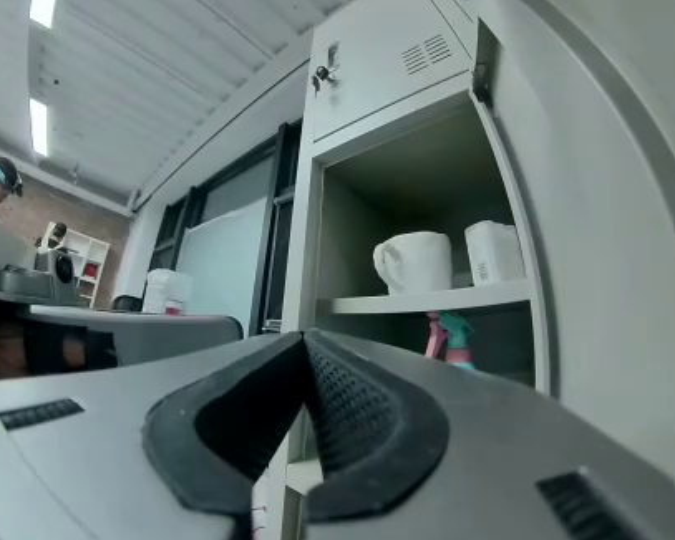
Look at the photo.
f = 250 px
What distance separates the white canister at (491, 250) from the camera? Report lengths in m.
Depth: 0.286 meters.
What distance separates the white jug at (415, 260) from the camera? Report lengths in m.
Depth: 0.344 meters.
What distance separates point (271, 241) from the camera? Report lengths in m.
Depth: 1.533 meters.
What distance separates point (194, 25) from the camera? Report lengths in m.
Depth: 1.039 meters.
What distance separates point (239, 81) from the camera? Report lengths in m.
Depth: 1.590 meters.
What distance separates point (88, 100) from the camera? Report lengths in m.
Depth: 1.433 meters.
